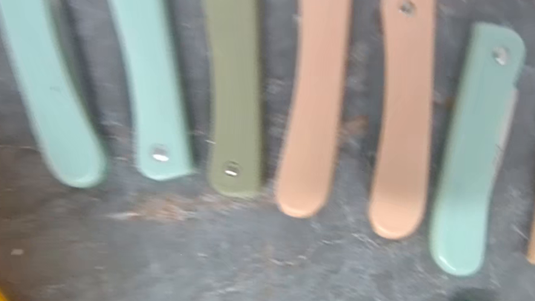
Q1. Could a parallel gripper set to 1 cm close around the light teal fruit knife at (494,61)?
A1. Nope

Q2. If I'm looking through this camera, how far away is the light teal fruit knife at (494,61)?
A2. Approximately 16.9 cm

